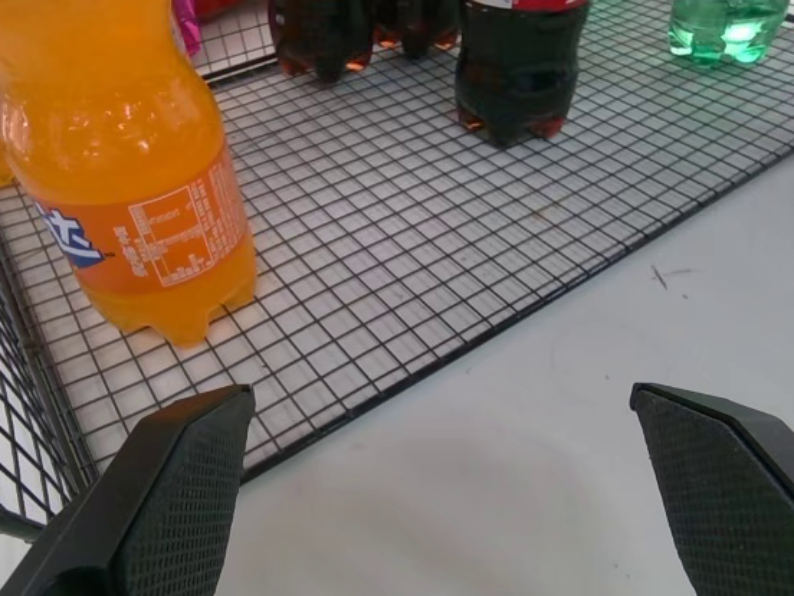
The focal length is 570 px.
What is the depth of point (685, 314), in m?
0.213
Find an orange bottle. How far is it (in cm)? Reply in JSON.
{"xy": [134, 173], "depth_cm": 16.2}
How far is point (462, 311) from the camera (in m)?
0.219
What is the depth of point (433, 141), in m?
0.300
